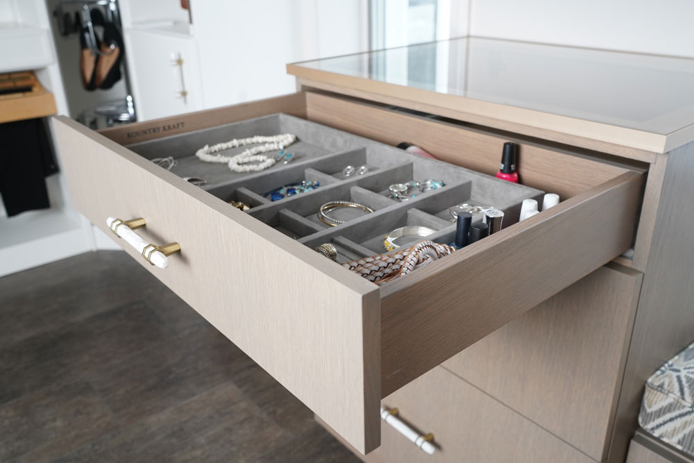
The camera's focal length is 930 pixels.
Which is nearer to the camera, would you say: the drawer front panel at 243,281 or the gold bangle bracelet at 338,206?
=> The drawer front panel.
How far does the camera sit from the gray velvet jewelry organizer? [metres]
=> I'd say 1.21 metres.
The gold bangle bracelet at 338,206 — real length? [metres]
=> 0.07 metres or so.
